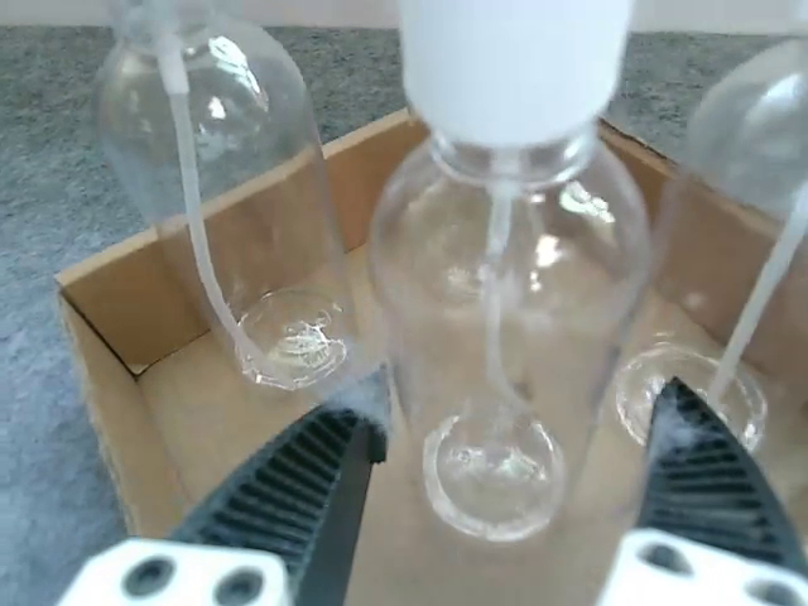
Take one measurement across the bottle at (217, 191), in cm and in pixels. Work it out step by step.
Actual size ≈ 4.1 cm
Edges: (142, 211), (323, 165)
Size in the image = sqrt((323 - 142)^2 + (211 - 165)^2) = 187 px
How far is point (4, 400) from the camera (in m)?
0.177
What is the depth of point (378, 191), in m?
0.192
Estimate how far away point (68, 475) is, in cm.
16.0
